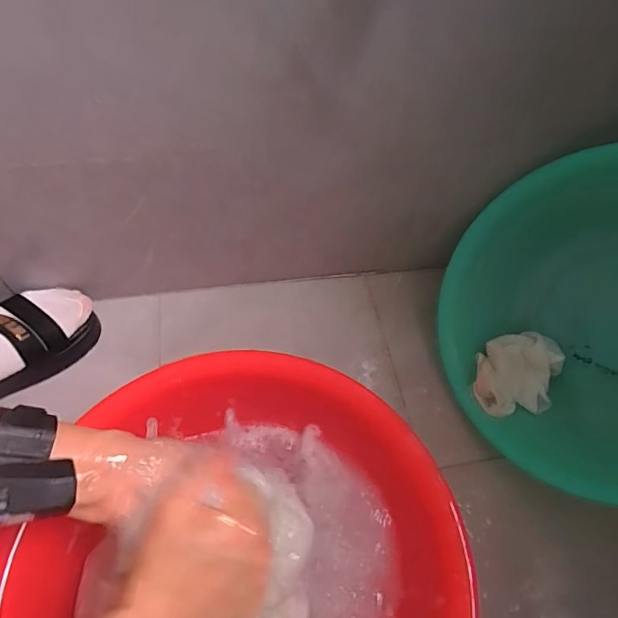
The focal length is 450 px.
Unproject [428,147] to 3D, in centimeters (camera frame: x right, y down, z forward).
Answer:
(12.1, -16.3, 45.7)

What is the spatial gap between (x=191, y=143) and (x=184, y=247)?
5.67 inches

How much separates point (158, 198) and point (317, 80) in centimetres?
21.2

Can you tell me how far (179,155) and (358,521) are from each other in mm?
408

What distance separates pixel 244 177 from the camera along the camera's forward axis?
0.486 metres

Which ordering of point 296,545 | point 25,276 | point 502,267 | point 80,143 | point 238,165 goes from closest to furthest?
point 296,545 → point 80,143 → point 238,165 → point 25,276 → point 502,267

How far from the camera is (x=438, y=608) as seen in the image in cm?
37.2

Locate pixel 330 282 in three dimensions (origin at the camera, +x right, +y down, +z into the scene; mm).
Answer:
(31, -39, 660)

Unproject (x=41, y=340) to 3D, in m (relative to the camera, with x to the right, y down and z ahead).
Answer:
(-0.309, 0.036, 0.521)

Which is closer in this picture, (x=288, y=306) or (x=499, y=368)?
(x=499, y=368)

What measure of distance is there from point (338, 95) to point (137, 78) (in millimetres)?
175

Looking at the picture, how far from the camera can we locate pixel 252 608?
1.007ft

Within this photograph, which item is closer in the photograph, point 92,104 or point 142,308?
point 92,104

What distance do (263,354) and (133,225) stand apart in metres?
0.212

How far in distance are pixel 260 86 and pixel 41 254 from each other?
32.1 cm

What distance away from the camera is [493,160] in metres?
0.492

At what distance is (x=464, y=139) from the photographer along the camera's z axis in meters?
0.461

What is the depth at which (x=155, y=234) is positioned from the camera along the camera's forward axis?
52.6 centimetres

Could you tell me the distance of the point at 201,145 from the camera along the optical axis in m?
0.449

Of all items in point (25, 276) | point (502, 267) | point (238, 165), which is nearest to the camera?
point (238, 165)

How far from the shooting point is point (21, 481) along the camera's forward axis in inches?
10.09

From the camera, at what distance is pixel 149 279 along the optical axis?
0.593 m

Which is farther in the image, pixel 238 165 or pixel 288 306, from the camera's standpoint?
pixel 288 306
